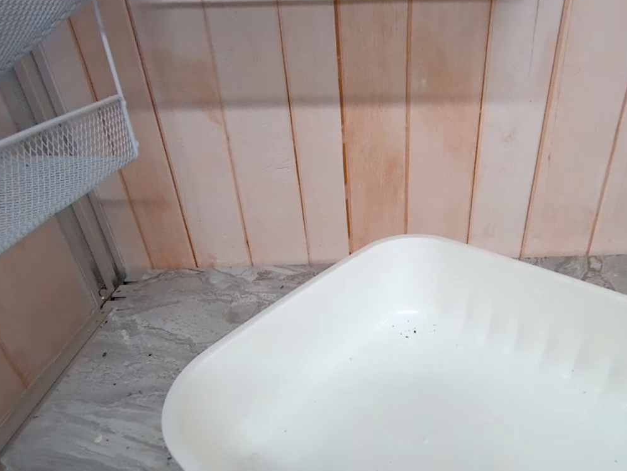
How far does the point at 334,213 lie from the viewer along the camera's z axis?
0.45m

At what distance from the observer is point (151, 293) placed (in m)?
0.44

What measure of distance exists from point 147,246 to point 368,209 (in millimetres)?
243

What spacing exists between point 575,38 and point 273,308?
0.35 m

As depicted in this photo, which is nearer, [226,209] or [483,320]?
[483,320]

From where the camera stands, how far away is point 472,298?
32.1cm

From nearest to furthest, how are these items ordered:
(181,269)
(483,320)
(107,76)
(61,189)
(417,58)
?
(61,189)
(483,320)
(417,58)
(107,76)
(181,269)

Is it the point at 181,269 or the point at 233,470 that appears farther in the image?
the point at 181,269

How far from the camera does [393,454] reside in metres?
0.24

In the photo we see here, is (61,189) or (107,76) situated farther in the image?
(107,76)

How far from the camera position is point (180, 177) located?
457 millimetres

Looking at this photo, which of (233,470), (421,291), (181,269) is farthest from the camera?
(181,269)

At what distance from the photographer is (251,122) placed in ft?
1.41

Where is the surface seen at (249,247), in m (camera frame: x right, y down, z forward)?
(-0.067, 0.015, 0.480)

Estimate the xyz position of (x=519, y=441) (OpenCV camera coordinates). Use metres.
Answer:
(0.129, 0.121, 0.239)

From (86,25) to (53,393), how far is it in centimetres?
29.1

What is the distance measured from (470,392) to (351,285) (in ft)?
0.37

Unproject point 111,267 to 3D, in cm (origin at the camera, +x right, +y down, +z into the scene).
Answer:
(-21.9, 3.8, 49.5)

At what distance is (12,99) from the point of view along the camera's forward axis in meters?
0.41

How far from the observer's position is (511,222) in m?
0.44

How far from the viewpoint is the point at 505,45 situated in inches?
15.08

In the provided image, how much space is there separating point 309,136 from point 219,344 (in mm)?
239

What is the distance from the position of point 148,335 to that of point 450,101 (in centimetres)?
34.0
